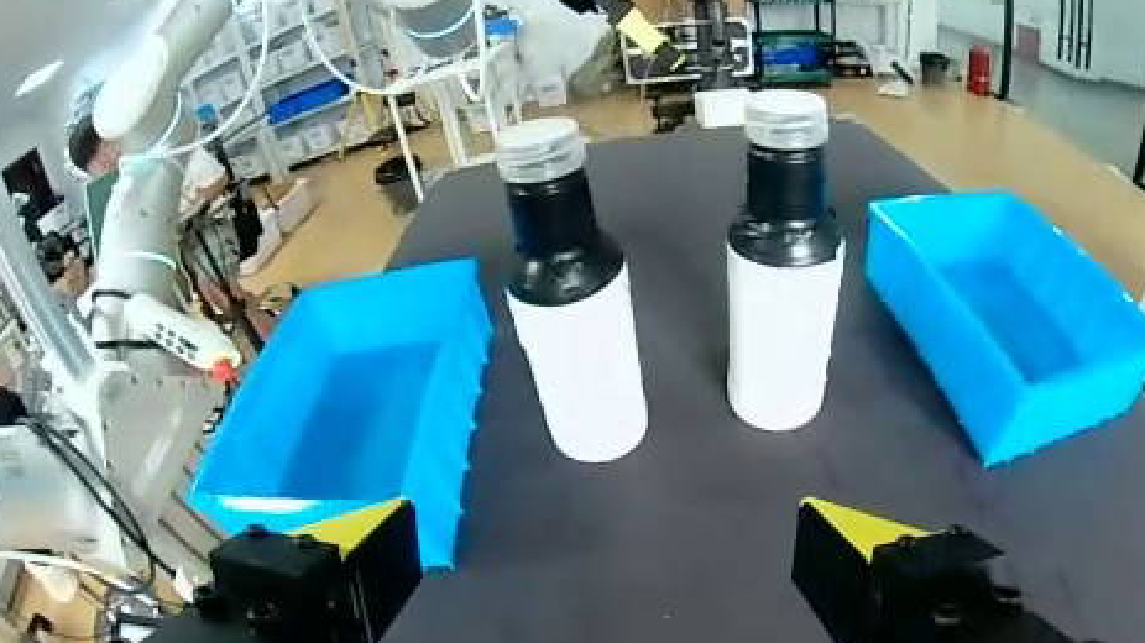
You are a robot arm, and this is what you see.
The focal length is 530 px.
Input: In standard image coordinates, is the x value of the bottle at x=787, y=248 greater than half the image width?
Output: yes
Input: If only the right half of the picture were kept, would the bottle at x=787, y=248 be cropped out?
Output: no
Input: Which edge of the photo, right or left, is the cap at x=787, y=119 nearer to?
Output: right
